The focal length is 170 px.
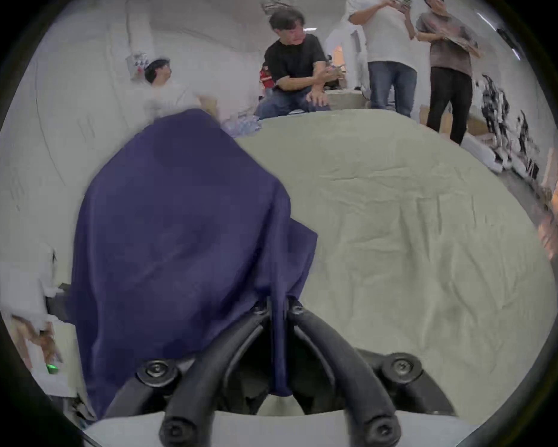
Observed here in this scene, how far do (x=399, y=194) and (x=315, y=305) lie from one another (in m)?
0.191

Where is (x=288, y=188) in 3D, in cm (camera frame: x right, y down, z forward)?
(1.6, -5.7, 27.5)

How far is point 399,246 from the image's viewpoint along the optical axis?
0.491 feet

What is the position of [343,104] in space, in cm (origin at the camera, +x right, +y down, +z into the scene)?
(86.8, -158.7, 181.7)

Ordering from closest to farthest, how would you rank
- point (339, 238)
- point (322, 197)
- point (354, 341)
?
1. point (354, 341)
2. point (339, 238)
3. point (322, 197)

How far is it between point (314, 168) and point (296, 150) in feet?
0.386

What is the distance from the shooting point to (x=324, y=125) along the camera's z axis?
0.532 meters

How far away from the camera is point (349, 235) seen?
0.589ft

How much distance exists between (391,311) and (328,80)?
1.180 m

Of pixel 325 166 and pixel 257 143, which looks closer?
pixel 325 166

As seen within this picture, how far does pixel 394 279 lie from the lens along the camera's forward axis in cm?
12.8

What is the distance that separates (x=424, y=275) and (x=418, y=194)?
13.5 cm

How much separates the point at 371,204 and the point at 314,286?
133 mm

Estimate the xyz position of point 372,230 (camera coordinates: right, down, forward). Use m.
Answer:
(0.106, 0.008, 0.174)

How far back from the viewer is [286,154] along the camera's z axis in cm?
38.9

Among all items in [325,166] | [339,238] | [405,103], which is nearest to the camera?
[339,238]

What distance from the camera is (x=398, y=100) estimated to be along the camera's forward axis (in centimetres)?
85.3

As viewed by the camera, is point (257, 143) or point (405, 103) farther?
point (405, 103)

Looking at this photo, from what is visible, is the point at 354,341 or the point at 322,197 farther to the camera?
the point at 322,197

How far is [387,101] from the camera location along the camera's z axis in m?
0.861

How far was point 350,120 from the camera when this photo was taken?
533mm

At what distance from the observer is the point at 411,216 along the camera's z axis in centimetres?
17.0

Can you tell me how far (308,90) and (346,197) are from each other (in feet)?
3.526
